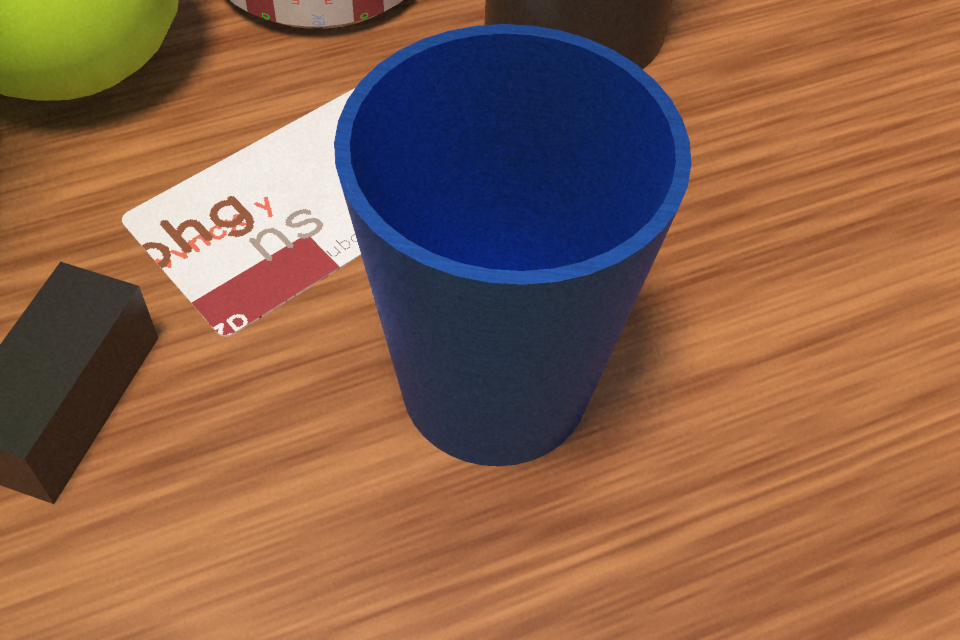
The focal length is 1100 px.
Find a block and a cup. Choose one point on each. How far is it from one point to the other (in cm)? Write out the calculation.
Block: pixel (66, 375), depth ≈ 25.5 cm
Cup: pixel (514, 196), depth ≈ 26.4 cm
Gap in the image plane ≈ 11.2 cm
Depth gap = 26.4 − 25.5 = 0.9 cm
Distance = √(gap in the image plane² + depth gap²) = √(11.2² + 0.9²) = 11.2 cm
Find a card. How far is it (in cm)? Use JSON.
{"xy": [254, 224], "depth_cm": 31.2}
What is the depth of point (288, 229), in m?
0.311
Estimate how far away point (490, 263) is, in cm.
28.1
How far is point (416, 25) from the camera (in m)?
0.364
